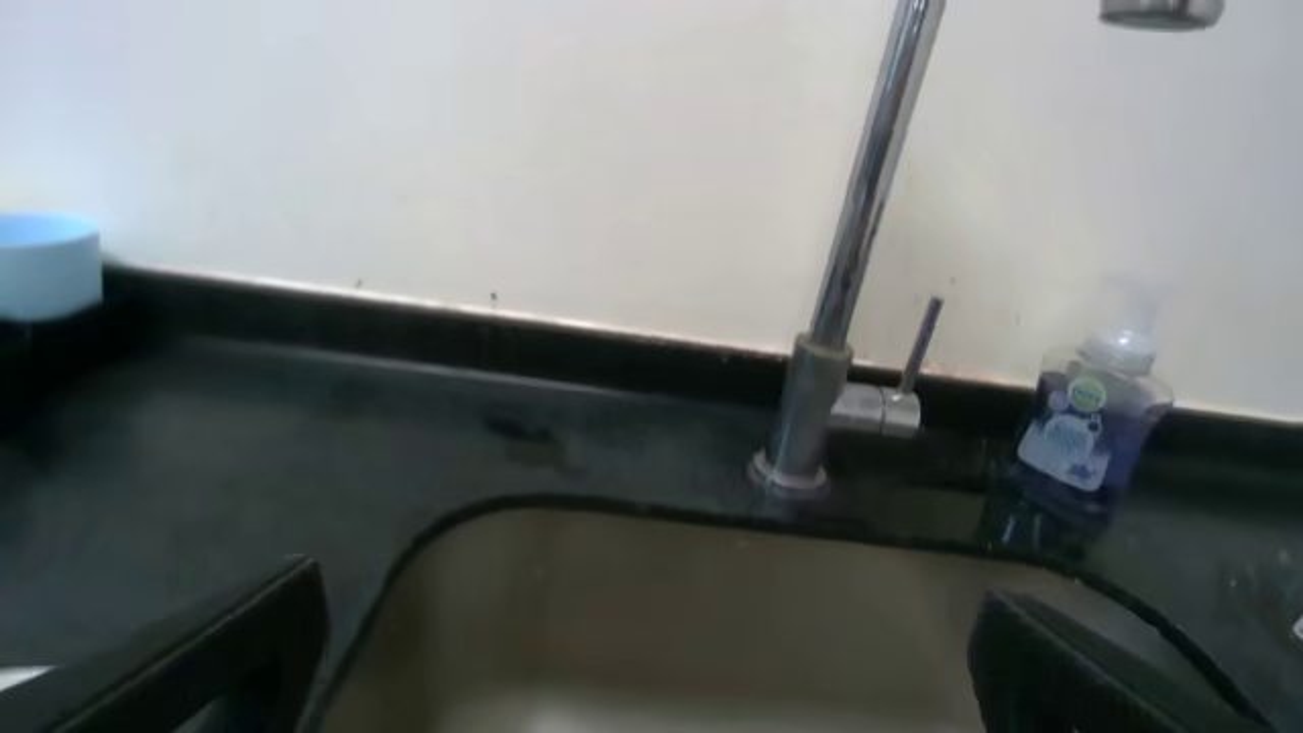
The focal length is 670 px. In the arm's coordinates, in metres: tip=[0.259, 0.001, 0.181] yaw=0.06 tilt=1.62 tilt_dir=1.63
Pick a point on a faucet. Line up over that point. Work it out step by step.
Faucet: pixel (856, 224)
Spot straight below the gripper: below the image
Offset right in the image ≈ 0.111 m
Offset up in the image ≈ 0.299 m
Image right, in the arm's axes = (cos(yaw), sin(yaw)) = (cos(0.06), sin(0.06)) = (0.998, 0.060)
Image up, in the arm's axes = (-sin(yaw), cos(yaw)) = (-0.060, 0.998)
Move = offset right × image right + offset up × image up = 0.111 × (0.998, 0.060) + 0.299 × (-0.060, 0.998) = (0.093, 0.305) m
New position = tip + move = (0.259, 0.001) + (0.093, 0.305) = (0.352, 0.306) m
Length of the move = √(0.093² + 0.305²) = 0.319 m
Lined up before the move (within 0.02 m)? 0.319 ≥ 0.02, so no
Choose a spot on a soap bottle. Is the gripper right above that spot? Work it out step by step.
Soap bottle: pixel (1092, 416)
Spot straight below the gripper: below the image
Offset right in the image ≈ 0.298 m
Offset up in the image ≈ 0.313 m
Image right, in the arm's axes = (cos(yaw), sin(yaw)) = (cos(0.06), sin(0.06)) = (0.998, 0.060)
Image up, in the arm's axes = (-sin(yaw), cos(yaw)) = (-0.060, 0.998)
Move = offset right × image right + offset up × image up = 0.298 × (0.998, 0.060) + 0.313 × (-0.060, 0.998) = (0.279, 0.330) m
New position = tip + move = (0.259, 0.001) + (0.279, 0.330) = (0.538, 0.331) m
Length of the move = √(0.279² + 0.330²) = 0.432 m
Lined up (within 0.02 m)? 0.432 ≥ 0.02, so no
